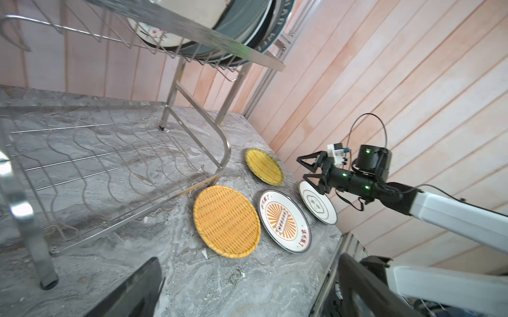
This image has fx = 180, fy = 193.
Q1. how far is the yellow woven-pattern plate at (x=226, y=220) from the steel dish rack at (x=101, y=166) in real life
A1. They're about 287mm apart.

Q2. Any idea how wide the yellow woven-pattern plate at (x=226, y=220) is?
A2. It measures about 176mm.

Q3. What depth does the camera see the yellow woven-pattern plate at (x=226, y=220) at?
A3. I'd estimate 438mm.

